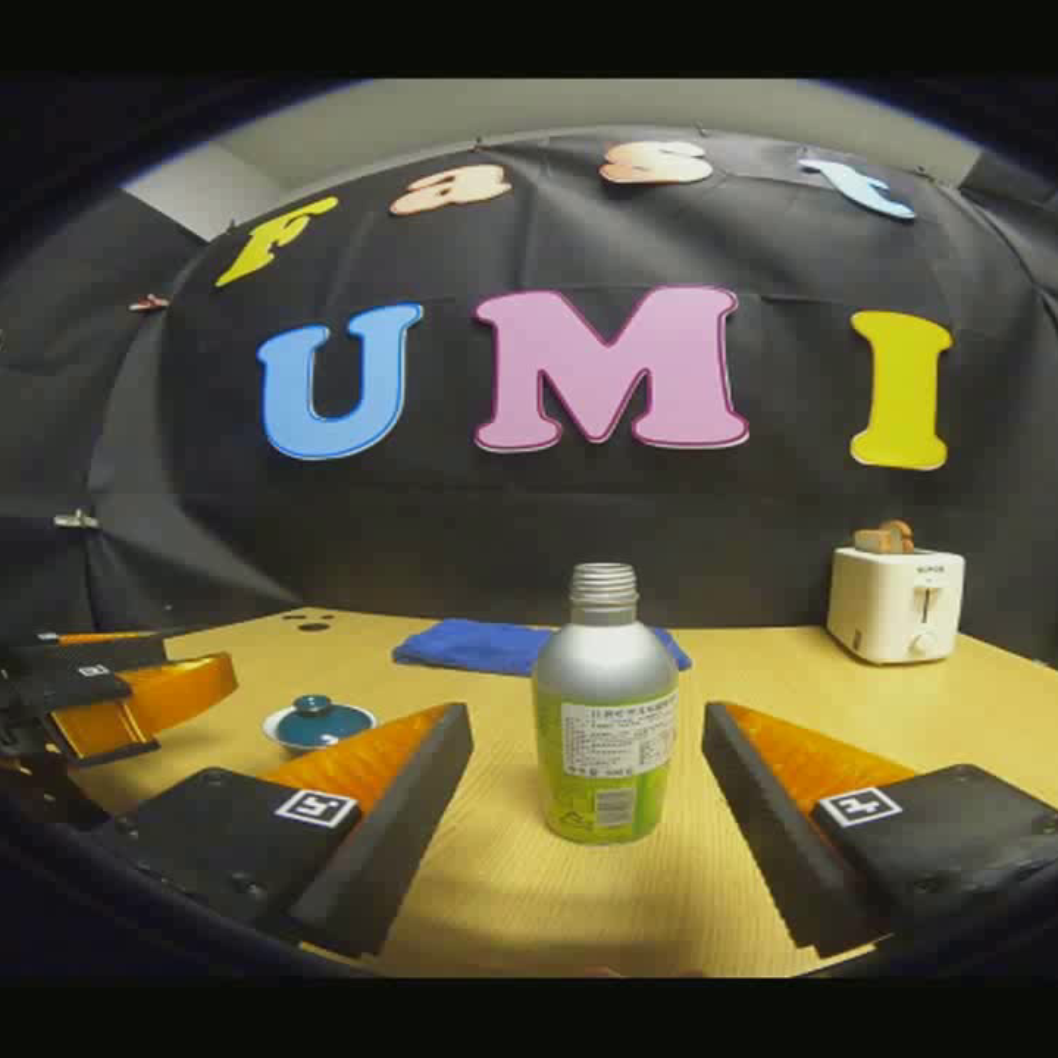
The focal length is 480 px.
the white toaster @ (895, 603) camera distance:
45.6 cm
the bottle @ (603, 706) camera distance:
19.6 cm
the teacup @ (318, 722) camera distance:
27.8 cm
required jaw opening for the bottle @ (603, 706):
6.4 cm
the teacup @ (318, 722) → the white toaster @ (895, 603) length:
56.7 cm
